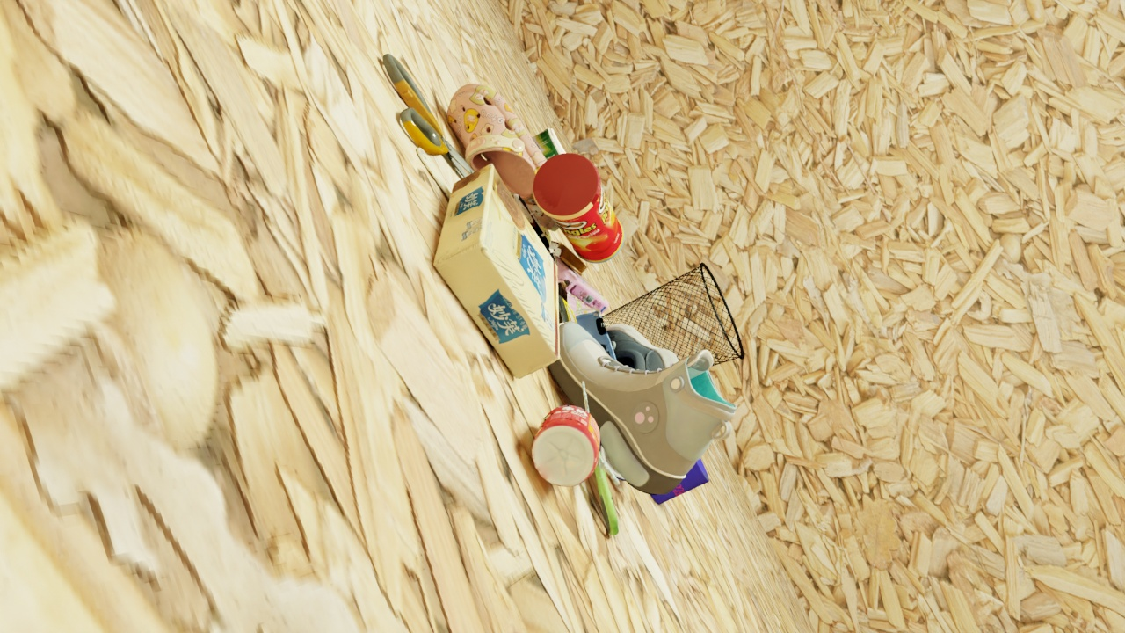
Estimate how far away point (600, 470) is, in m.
0.840
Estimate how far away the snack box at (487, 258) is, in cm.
85.6
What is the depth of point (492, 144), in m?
1.062
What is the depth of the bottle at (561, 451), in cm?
77.0
